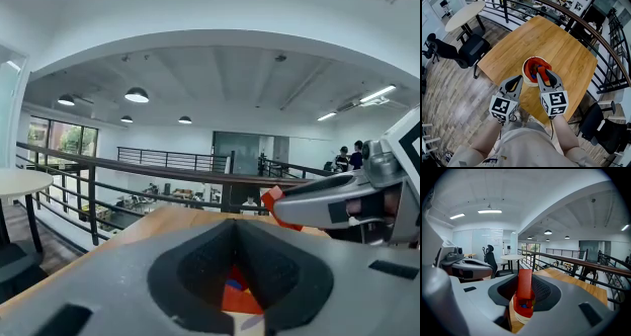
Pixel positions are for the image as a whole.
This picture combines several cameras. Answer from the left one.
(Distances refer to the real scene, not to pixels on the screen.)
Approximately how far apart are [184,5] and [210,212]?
180.9 cm

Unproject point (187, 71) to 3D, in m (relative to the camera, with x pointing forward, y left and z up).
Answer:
(4.085, 0.751, 2.896)

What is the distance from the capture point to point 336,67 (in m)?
2.420

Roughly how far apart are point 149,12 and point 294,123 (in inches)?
255.89

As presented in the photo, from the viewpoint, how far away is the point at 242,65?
348.4 cm

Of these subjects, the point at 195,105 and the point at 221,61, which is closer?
the point at 221,61

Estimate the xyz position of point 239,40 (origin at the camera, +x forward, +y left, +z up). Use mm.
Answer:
(1035, -227, 1099)

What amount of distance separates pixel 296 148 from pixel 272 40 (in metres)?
5.942

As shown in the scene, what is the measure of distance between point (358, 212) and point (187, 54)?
4.318 m

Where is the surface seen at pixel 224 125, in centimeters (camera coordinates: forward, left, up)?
(640.8, -59.4, 186.1)

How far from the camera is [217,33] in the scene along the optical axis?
973 millimetres

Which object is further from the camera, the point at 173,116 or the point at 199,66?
the point at 173,116

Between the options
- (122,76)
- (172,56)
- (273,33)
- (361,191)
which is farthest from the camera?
(122,76)

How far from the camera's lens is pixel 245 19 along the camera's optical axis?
0.885m

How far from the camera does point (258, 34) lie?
91.8cm

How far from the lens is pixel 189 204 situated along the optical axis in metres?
1.215

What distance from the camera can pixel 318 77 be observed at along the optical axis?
3.058 meters

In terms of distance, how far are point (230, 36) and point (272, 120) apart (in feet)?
18.697

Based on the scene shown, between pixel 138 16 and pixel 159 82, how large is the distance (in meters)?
4.221

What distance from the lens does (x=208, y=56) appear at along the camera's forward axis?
3261mm

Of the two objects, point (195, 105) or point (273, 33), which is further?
point (195, 105)

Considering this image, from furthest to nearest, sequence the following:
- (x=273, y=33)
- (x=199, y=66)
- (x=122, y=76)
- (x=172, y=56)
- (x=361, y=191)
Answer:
(x=122, y=76) > (x=199, y=66) > (x=172, y=56) > (x=273, y=33) > (x=361, y=191)

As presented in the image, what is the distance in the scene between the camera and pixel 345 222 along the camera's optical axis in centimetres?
10.0
